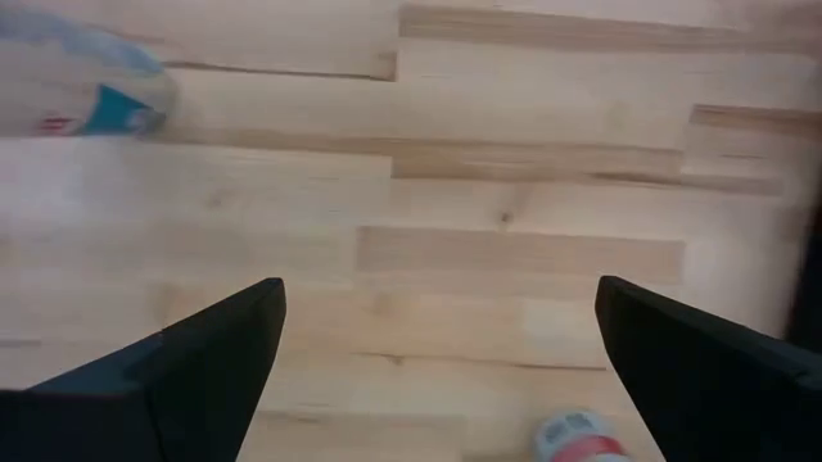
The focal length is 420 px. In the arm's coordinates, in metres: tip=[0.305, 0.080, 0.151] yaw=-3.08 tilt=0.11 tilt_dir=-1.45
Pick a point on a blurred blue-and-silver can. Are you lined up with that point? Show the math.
Blurred blue-and-silver can: pixel (89, 94)
Spot straight below the gripper: (427, 196)
Gap right in the image ~ -0.199 m
Gap up in the image ~ 0.061 m
Image right, in the arm's axes = (cos(yaw), sin(yaw)) = (cos(-3.08), sin(-3.08)) = (-0.998, -0.062)
Image up, in the arm's axes = (-sin(yaw), cos(yaw)) = (0.062, -0.998)
Move = gap right * image right + gap up * image up = -0.199 * (-0.998, -0.062) + 0.061 * (0.062, -0.998) = (0.202, -0.049) m
Goal = tip + move = (0.305, 0.080) + (0.202, -0.049) = (0.507, 0.031) m
Distance to move = sqrt(0.202**2 + (-0.049)**2) = 0.208 m
Lined up (within 0.02 m)? 0.208 >= 0.02, so no
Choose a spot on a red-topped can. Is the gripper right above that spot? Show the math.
Red-topped can: pixel (585, 440)
Spot straight below the gripper: (427, 196)
Gap right in the image ~ 0.106 m
Gap up in the image ~ -0.161 m
Image right, in the arm's axes = (cos(yaw), sin(yaw)) = (cos(-3.08), sin(-3.08)) = (-0.998, -0.062)
Image up, in the arm's axes = (-sin(yaw), cos(yaw)) = (0.062, -0.998)
Move = gap right * image right + gap up * image up = 0.106 * (-0.998, -0.062) + (-0.161) * (0.062, -0.998) = (-0.116, 0.154) m
Goal = tip + move = (0.305, 0.080) + (-0.116, 0.154) = (0.189, 0.234) m
Distance to move = sqrt((-0.116)**2 + 0.154**2) = 0.193 m
Lined up (within 0.02 m)? 0.193 >= 0.02, so no
